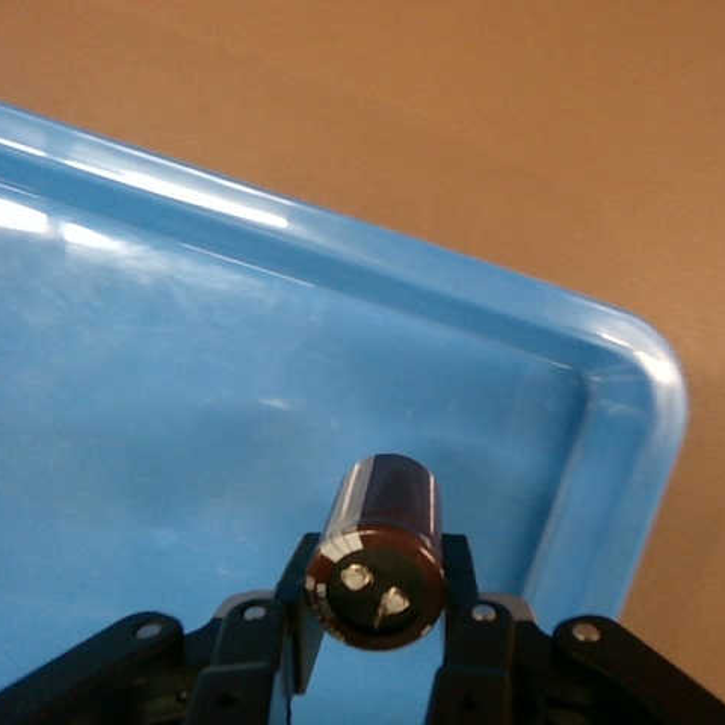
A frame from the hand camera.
<question>Set the gripper width for the small dark cylindrical capacitor near (376, 577): how wide is it? Measure in m.</question>
<answer>0.027 m</answer>
<question>Using depth, how far is the small dark cylindrical capacitor near (376, 577) from the blue tray near (175, 346)? Measure in m.</question>
<answer>0.132 m</answer>
<question>Of the blue tray near (175, 346) and the small dark cylindrical capacitor near (376, 577), which is a longer way from the camera?</question>
<answer>The blue tray</answer>
